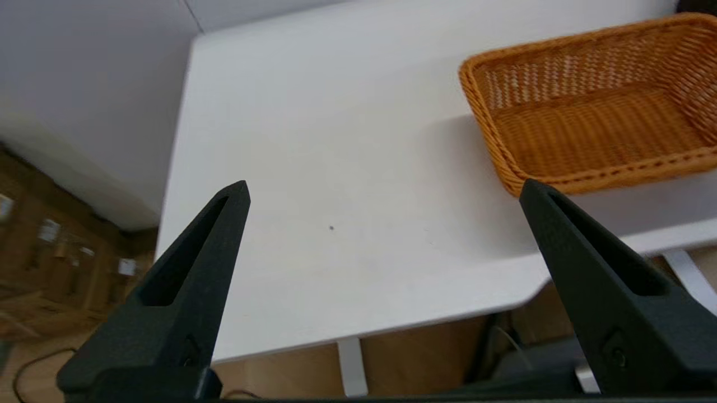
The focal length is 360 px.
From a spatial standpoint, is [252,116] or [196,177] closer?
[196,177]

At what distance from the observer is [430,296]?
1.220 feet

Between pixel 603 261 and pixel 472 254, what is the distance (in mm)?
315

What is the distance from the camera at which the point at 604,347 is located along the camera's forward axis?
82 millimetres

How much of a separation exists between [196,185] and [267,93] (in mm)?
186

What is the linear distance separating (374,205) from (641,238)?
0.288 m

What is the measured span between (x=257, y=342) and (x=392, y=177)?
0.243m

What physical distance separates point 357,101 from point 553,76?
260mm

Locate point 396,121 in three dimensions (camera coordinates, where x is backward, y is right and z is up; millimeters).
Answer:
(-504, 45, 119)

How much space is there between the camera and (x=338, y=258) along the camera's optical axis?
0.406 metres

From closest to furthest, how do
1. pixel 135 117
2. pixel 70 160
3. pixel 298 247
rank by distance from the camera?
pixel 298 247 < pixel 135 117 < pixel 70 160

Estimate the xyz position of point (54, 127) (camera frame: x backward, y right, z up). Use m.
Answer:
(-0.801, -0.693, 0.178)

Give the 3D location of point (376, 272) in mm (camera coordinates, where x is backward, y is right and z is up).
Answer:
(-392, 14, -71)

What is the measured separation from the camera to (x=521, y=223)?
0.401 m

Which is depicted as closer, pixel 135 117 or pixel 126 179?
pixel 135 117

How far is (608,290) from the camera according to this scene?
0.080m

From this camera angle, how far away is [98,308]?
1115mm

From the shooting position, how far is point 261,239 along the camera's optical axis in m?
0.431

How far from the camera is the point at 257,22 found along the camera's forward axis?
678 mm

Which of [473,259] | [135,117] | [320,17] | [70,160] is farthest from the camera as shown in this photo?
[70,160]

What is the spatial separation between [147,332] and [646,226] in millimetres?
466

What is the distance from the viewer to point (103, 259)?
3.823 feet

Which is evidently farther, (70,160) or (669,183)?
(70,160)
